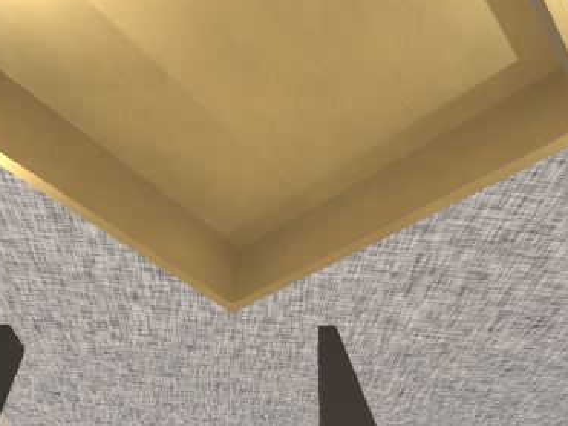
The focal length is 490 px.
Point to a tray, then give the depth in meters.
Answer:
[212, 31], 0.181 meters

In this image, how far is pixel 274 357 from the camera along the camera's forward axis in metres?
0.352

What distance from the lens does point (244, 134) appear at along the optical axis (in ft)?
0.697

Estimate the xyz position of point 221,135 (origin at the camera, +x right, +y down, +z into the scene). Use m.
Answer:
(-0.027, -0.034, 0.214)

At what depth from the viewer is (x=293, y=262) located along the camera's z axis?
0.226m

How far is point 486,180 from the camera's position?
0.178 m

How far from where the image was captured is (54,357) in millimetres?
365

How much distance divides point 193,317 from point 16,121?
0.170 metres

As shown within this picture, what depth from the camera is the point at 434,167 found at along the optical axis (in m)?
0.198

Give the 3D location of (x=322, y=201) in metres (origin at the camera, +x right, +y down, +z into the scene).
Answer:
(0.019, -0.006, 0.238)

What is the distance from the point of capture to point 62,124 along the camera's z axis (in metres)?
0.209

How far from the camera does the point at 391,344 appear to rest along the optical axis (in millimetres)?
332
